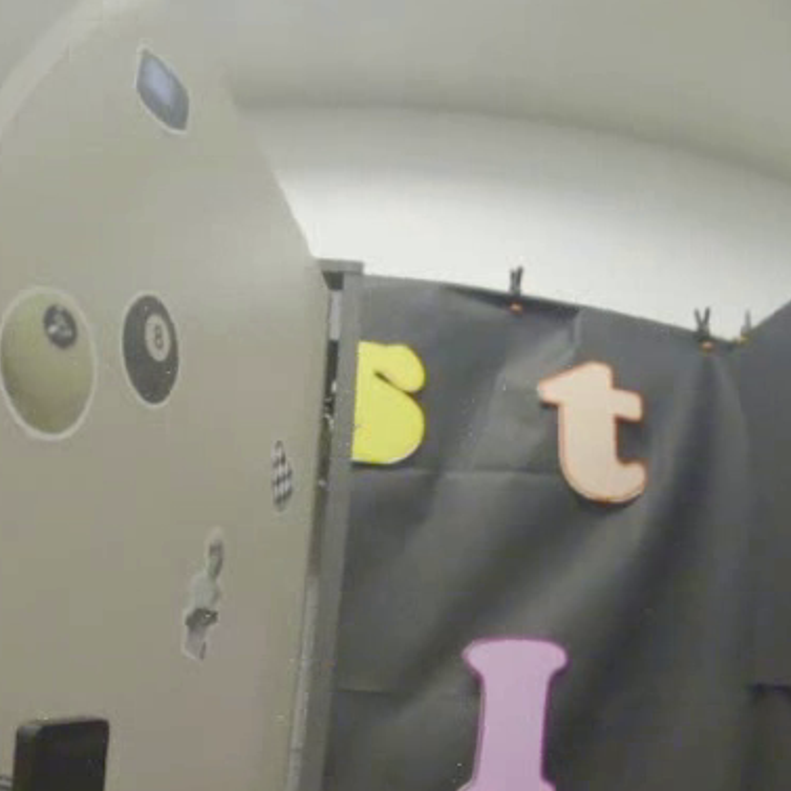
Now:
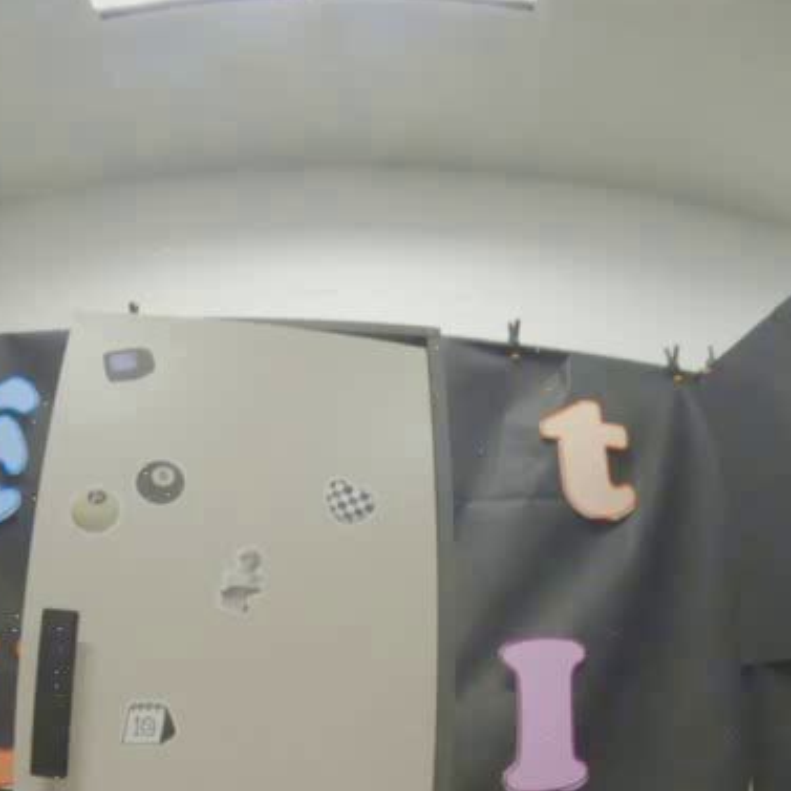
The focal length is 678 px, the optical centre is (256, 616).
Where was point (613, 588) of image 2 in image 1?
[609, 584]
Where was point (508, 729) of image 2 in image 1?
[467, 741]
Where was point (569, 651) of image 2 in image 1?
[548, 655]
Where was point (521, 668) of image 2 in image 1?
[488, 671]
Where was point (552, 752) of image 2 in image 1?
[517, 770]
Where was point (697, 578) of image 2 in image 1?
[711, 576]
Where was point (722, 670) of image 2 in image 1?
[729, 687]
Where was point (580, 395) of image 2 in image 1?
[589, 356]
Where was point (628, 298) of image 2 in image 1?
[655, 254]
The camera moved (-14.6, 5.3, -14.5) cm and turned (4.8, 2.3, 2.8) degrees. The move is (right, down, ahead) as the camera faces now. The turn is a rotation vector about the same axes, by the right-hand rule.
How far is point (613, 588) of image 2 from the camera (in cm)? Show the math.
Match in image 1: (609, 584)
Lens distortion: too large to triangulate
Estimated depth: about 110.7 cm
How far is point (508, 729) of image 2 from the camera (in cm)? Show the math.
Match in image 1: (467, 741)
Lens distortion: too large to triangulate
Estimated depth: about 109.5 cm
